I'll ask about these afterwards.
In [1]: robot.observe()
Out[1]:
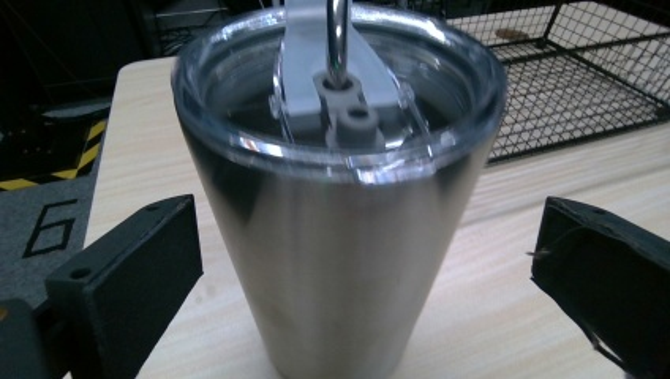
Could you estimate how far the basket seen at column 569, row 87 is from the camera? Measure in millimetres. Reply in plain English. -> Along the camera's viewing axis, the basket seen at column 569, row 87 is 405 millimetres out.
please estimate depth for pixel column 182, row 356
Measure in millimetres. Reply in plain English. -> Relative to the camera, pixel column 182, row 356 sits at a depth of 199 millimetres.
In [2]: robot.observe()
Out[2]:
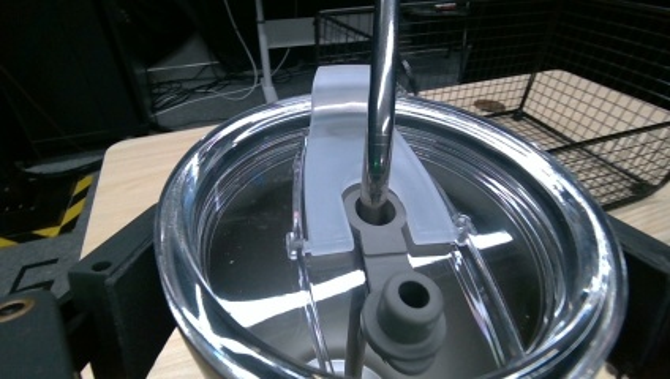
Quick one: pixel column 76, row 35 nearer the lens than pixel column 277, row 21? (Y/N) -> Y
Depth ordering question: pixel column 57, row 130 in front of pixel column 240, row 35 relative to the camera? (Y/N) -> Y
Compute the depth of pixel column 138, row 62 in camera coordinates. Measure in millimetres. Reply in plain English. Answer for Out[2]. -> The distance between the lens and pixel column 138, row 62 is 1706 millimetres.
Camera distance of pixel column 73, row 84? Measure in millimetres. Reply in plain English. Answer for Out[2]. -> The camera's distance to pixel column 73, row 84 comes out to 1329 millimetres.
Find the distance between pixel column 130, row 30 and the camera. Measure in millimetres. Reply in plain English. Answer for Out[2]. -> Measured from the camera, pixel column 130, row 30 is 1873 millimetres away.
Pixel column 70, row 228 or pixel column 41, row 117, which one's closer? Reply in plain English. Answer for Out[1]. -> Out of pixel column 41, row 117 and pixel column 70, row 228, closest to the camera is pixel column 70, row 228.
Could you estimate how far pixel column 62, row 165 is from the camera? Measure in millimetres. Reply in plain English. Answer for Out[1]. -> From where the picture was taken, pixel column 62, row 165 is about 1220 millimetres away.
